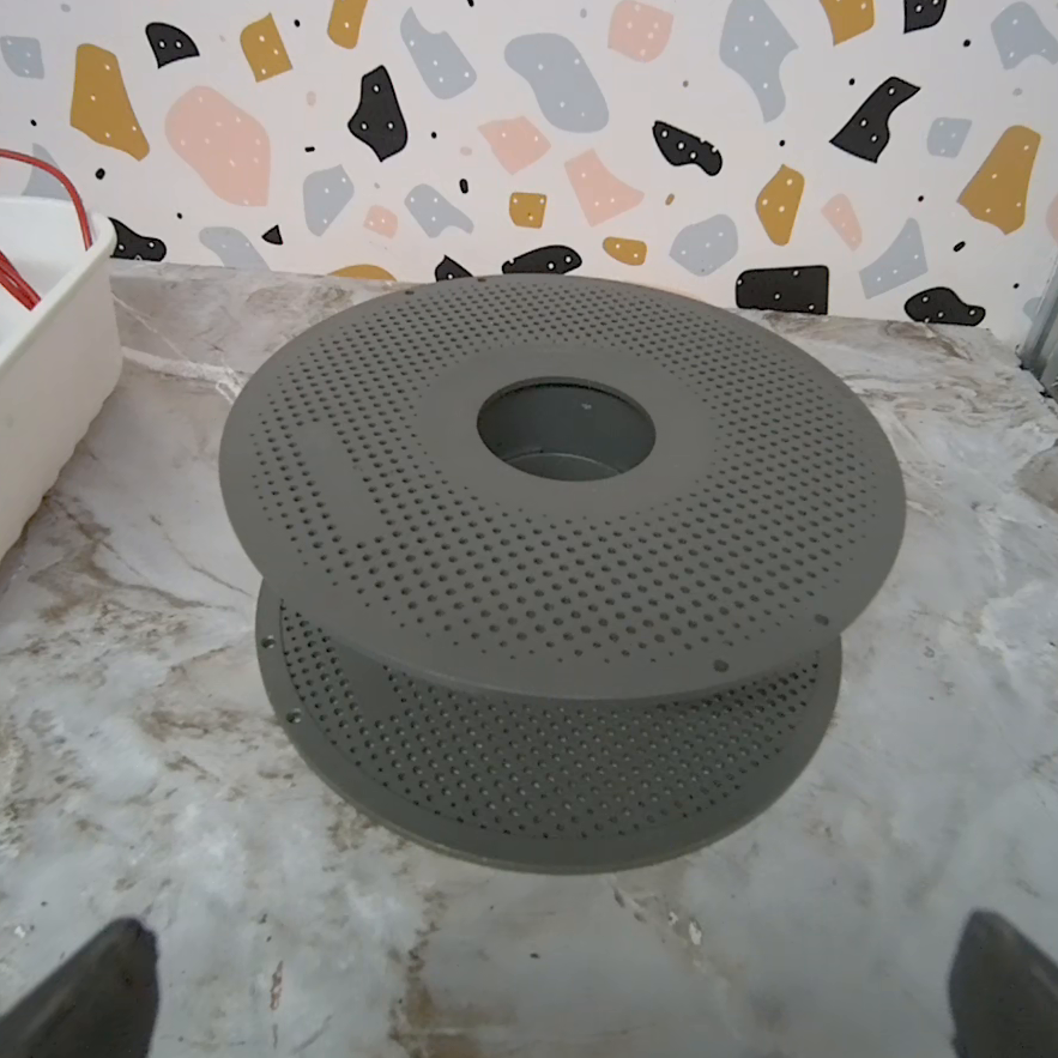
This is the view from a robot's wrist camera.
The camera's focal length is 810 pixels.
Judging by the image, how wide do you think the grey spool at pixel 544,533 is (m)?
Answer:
0.153
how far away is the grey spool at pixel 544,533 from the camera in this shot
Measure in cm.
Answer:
20.7
